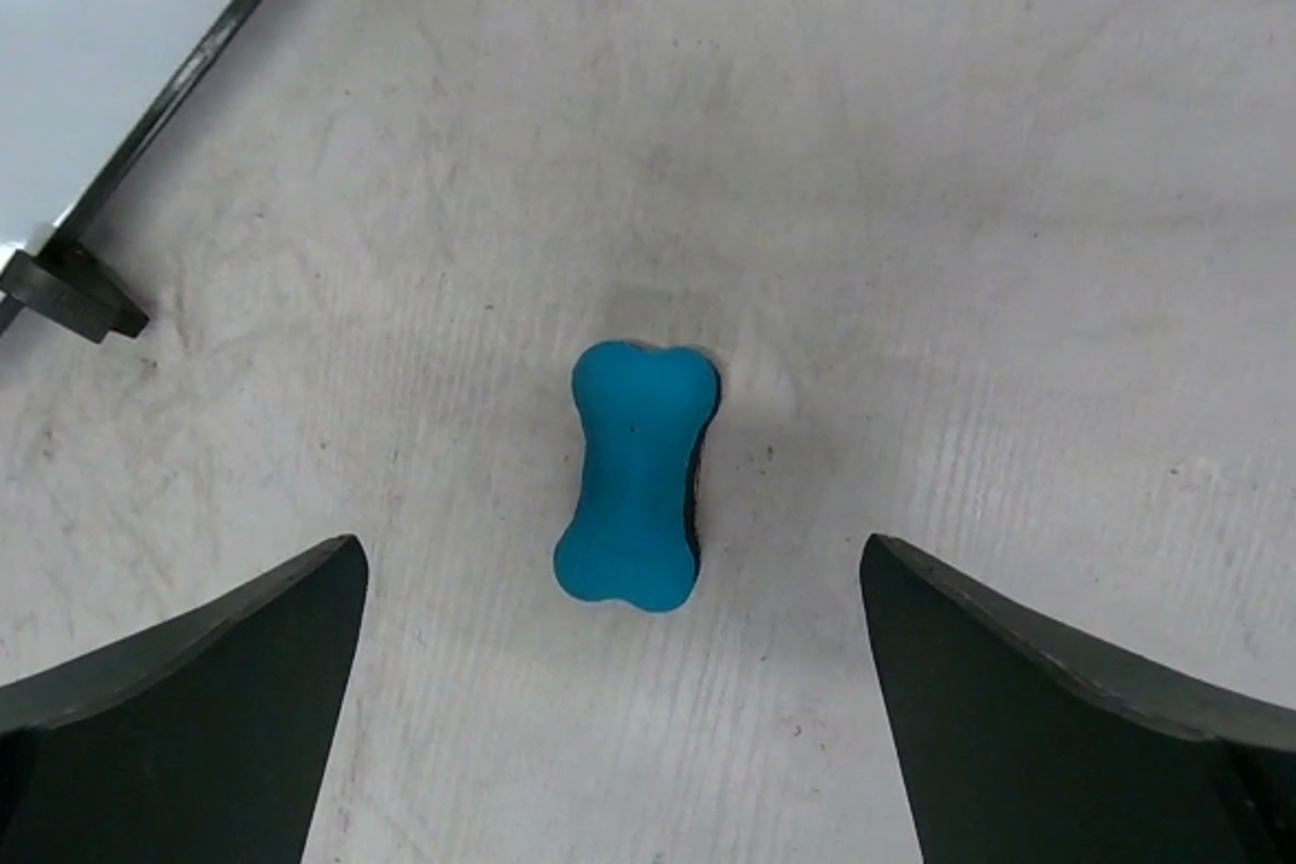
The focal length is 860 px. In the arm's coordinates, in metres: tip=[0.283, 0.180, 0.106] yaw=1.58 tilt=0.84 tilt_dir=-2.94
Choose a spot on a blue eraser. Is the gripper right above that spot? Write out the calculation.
Blue eraser: pixel (646, 404)
Spot straight below the gripper: (675, 508)
Offset right in the image ≈ -0.008 m
Offset up in the image ≈ 0.027 m
Image right, in the arm's axes = (cos(yaw), sin(yaw)) = (cos(1.58), sin(1.58)) = (-0.009, 1.000)
Image up, in the arm's axes = (-sin(yaw), cos(yaw)) = (-1.000, -0.009)
Move = offset right × image right + offset up × image up = -0.008 × (-0.009, 1.000) + 0.027 × (-1.000, -0.009) = (-0.027, -0.008) m
Target = tip + move = (0.283, 0.180) + (-0.027, -0.008) = (0.256, 0.172) m
Distance to move = √((-0.027)² + (-0.008)²) = 0.028 m
Lined up (within 0.02 m)? 0.028 ≥ 0.02, so no
